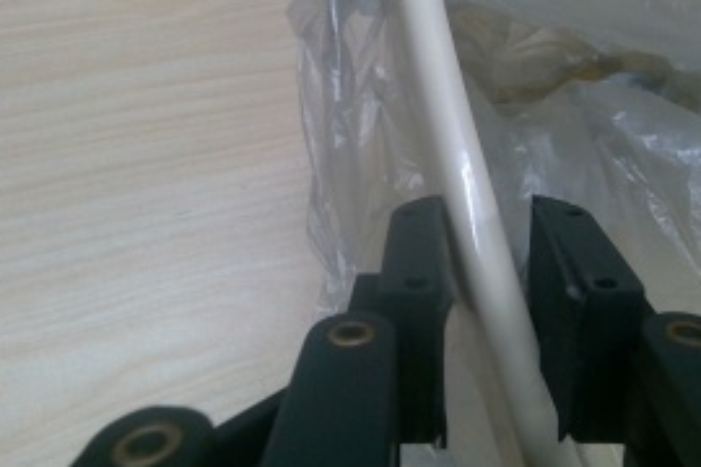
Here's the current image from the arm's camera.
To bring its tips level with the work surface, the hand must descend 13.9 centimeters.
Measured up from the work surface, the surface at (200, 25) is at 0.0 centimeters.
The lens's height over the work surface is 24.6 centimeters.
